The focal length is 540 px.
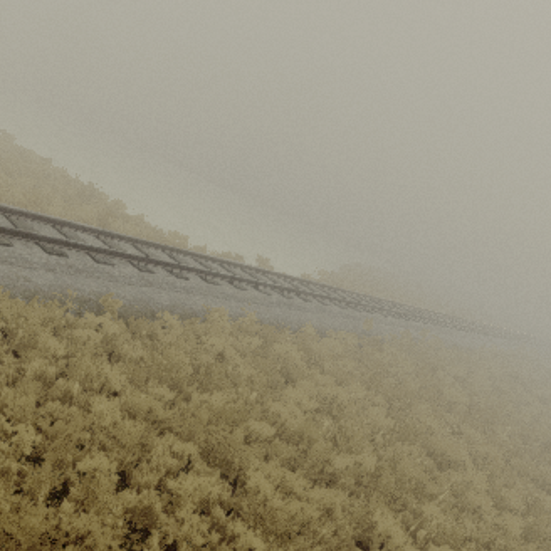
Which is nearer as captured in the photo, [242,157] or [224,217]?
[224,217]

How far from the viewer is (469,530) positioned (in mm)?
8444

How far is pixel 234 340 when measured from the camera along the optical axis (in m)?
11.8

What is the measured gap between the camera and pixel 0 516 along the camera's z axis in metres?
3.76

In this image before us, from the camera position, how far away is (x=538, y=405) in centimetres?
2139

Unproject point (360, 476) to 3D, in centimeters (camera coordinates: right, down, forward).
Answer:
(134, 322, 847)

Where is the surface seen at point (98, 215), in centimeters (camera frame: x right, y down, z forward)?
(-540, -176, 1622)

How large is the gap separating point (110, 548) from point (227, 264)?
13.5 metres

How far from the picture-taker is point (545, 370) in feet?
108

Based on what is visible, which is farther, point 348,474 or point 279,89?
point 279,89

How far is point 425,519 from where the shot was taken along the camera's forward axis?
25.5 feet

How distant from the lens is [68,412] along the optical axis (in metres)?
6.22

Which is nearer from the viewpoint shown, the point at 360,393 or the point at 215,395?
the point at 215,395

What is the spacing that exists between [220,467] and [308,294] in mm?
12433

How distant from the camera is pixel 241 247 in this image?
3150 centimetres

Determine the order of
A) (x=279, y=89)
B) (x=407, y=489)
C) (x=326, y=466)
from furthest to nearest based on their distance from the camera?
(x=279, y=89)
(x=407, y=489)
(x=326, y=466)

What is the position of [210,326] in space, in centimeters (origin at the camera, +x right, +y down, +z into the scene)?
(-135, 108, 1099)

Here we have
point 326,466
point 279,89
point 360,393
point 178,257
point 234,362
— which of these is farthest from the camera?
point 279,89
